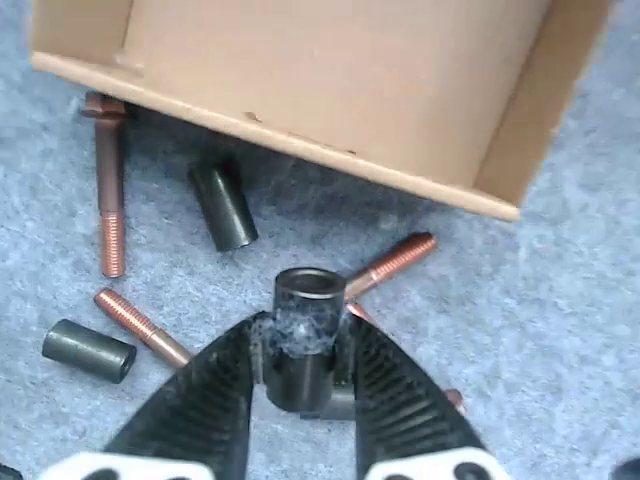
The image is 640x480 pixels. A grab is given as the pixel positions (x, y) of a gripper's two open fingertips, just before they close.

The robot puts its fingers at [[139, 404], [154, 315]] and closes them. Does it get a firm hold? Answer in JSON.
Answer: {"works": false, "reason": "slips"}

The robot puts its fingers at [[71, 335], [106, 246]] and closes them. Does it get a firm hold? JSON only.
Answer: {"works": false, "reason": "finger_hits_object"}

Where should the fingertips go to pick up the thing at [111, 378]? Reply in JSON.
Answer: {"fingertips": [[83, 381], [108, 307]]}

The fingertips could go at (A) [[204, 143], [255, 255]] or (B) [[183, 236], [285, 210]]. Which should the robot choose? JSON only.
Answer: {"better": "B", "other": "blocked"}

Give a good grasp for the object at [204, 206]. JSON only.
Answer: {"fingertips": [[179, 218], [283, 212]]}

